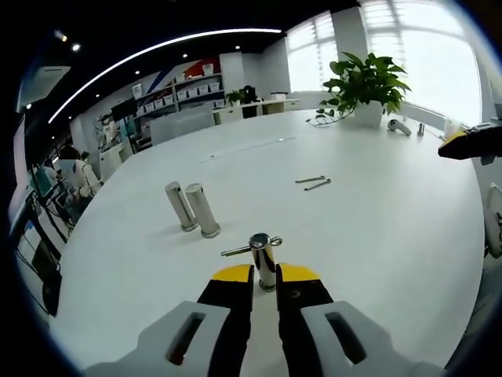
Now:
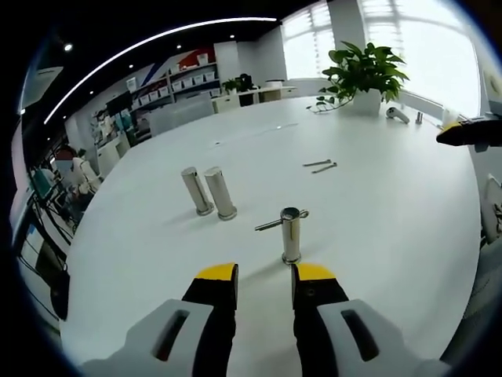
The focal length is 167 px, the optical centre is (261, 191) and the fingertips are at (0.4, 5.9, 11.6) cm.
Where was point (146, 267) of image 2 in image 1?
[132, 277]
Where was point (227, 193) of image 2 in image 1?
[209, 211]
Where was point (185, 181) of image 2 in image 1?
[168, 195]
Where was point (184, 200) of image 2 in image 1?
[170, 214]
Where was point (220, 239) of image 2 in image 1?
[200, 257]
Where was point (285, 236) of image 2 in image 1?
[256, 263]
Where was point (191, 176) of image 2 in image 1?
[174, 191]
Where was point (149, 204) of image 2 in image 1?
[139, 215]
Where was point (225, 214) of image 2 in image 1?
[208, 232]
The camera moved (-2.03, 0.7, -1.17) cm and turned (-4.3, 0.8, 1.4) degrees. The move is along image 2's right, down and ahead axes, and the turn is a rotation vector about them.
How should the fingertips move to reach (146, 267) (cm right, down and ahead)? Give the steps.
Match in image 1: (132, 277)
Lens distortion: too large to triangulate
Depth by eye ≈ 15.2 cm
Right of the camera ≈ -14.2 cm
Down from the camera ≈ 9.3 cm
Offset = (right, down, depth) − fingertips = (-14.2, 9.3, 15.2) − (0.4, 5.9, 11.6) = (-14.6, 3.4, 3.6) cm
Is that point where the fingertips would close? no
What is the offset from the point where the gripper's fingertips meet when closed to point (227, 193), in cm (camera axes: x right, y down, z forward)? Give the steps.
Match in image 1: (209, 211)
Lens distortion: too large to triangulate
Depth by eye ≈ 19.2 cm
Right of the camera = (x − centre x) × depth / focal length = (227 − 261) × 19.2 / 167 = -3.9 cm
Down from the camera = (y − centre y) × depth / focal length = (193 − 191) × 19.2 / 167 = 0.2 cm
Offset = (right, down, depth) − fingertips = (-3.9, 0.2, 19.2) − (0.4, 5.9, 11.6) = (-4.3, -5.7, 7.6) cm
Is that point where the fingertips would close? no
